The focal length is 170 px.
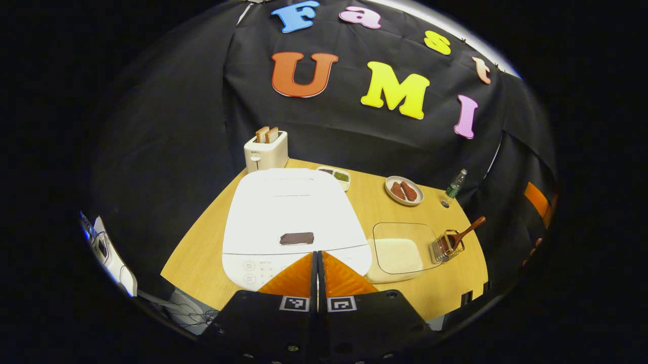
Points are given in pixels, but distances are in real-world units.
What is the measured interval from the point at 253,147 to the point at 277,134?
0.441 ft

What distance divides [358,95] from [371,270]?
74.8cm

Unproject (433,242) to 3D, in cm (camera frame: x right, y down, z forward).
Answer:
(34.4, 21.0, 38.6)

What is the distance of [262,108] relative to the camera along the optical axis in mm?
668

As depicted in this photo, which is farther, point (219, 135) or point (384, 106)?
point (219, 135)

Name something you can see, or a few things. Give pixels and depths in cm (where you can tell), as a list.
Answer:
- dark button (297, 238)
- wooden table (202, 253): 29.0 cm
- wooden spoon (477, 222)
- rice cooker (291, 218)

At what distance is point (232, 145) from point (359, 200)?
0.755m

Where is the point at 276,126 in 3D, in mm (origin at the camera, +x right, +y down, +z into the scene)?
(-233, -321, 728)

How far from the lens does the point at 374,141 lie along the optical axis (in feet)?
2.413

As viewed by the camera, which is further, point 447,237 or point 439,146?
point 439,146

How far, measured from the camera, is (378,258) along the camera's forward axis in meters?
0.349

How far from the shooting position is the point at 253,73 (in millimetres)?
543

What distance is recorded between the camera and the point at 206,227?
1.186ft

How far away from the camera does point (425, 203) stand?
1.943 ft

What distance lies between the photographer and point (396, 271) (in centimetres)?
31.5

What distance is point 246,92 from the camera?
23.83 inches

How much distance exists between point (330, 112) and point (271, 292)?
75.5 centimetres

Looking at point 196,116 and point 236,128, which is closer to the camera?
point 196,116
